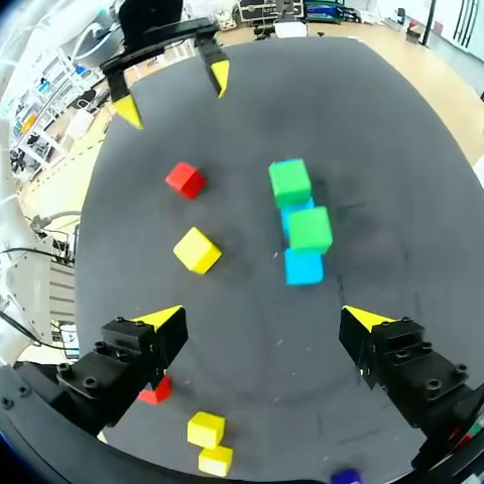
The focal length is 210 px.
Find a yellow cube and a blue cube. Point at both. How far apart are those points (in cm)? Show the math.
Yellow cube: at (196, 251), depth ~ 18.9 cm
Blue cube: at (303, 269), depth ~ 17.5 cm
Gap in the image plane ~ 9.7 cm
Depth gap = 18.9 - 17.5 = 1.4 cm
Distance = sqrt(gap in the image plane**2 + depth gap**2) = sqrt(9.7**2 + 1.4**2) = 9.8 cm
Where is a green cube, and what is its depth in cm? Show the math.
Location: (289, 176)
Edges: (285, 162), (296, 204)
Apparent size = sqrt((296 - 285)**2 + (204 - 162)**2) = 43 px
Actual size ~ 3.8 cm
Depth = focal length * actual size / apparent size = 210 * 3.8 / 43 = 18.6 cm
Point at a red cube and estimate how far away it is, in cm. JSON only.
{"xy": [185, 178], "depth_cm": 22.0}
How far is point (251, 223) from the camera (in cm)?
22.5
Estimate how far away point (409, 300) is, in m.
0.18
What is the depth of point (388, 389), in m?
0.05
